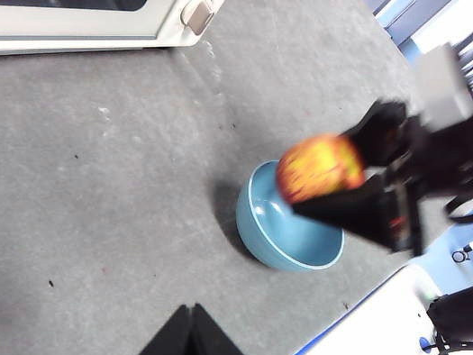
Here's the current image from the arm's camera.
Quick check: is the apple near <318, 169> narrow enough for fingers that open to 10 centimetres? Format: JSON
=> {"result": true}
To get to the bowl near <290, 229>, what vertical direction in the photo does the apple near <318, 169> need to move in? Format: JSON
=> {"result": "down"}
